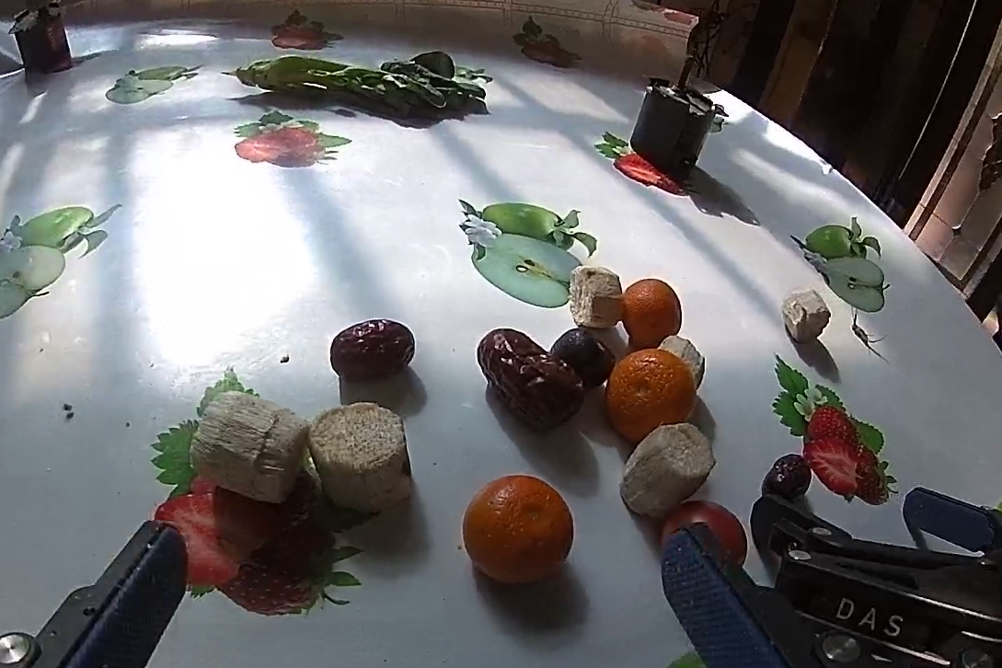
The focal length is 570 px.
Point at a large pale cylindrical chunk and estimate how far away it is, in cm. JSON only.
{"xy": [246, 443], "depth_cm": 15.3}
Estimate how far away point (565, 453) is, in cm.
20.2
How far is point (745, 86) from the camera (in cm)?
115.5
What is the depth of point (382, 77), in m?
0.374
